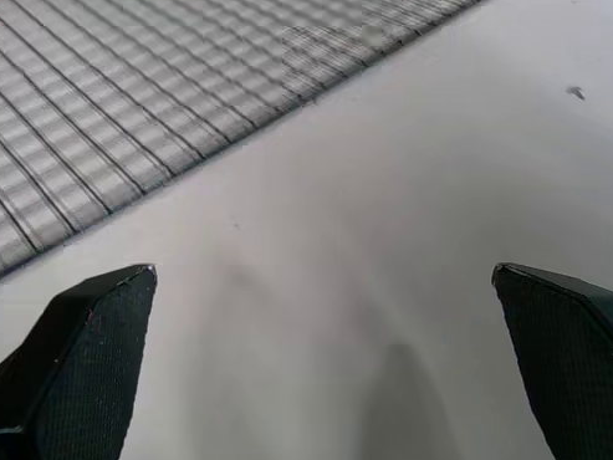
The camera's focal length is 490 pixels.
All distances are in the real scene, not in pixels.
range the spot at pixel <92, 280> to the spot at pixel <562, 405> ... 8.1 cm
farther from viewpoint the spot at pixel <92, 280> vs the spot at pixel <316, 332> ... The spot at pixel <316, 332>
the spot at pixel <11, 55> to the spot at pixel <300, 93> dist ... 13.0 cm
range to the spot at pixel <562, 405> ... 7.8 cm
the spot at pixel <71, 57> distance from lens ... 21.1 cm
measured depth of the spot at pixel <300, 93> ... 19.7 cm
